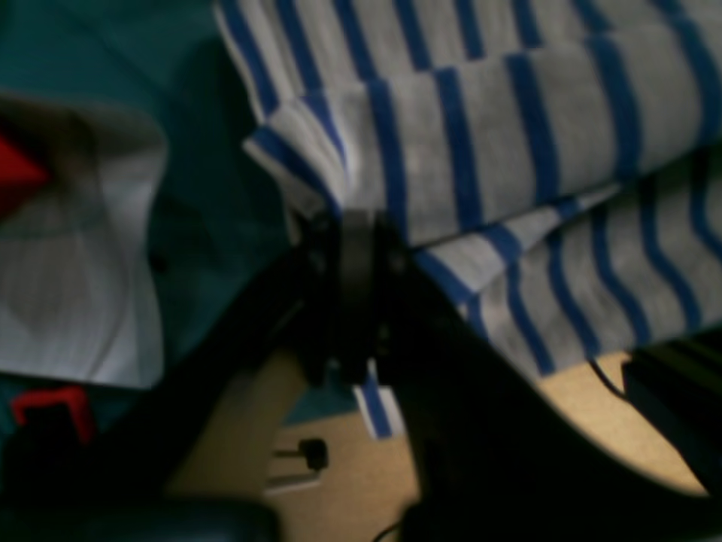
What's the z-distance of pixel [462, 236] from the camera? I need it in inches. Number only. 5.6
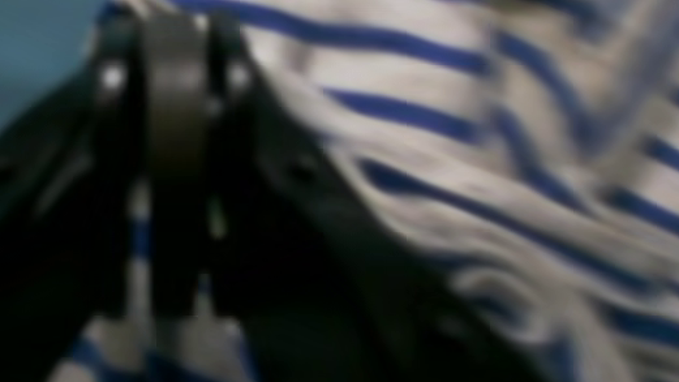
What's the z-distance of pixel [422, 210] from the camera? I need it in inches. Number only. 6.6
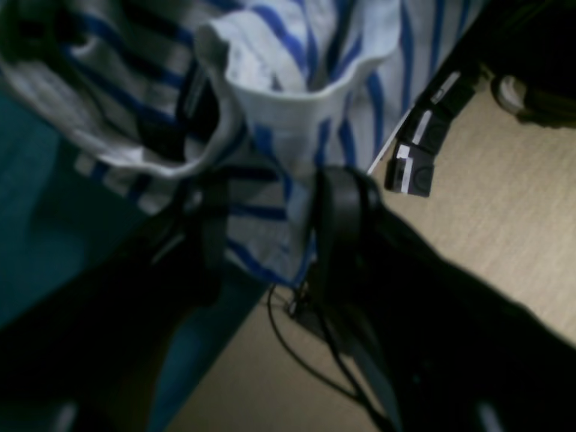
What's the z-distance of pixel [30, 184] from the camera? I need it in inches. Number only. 7.7
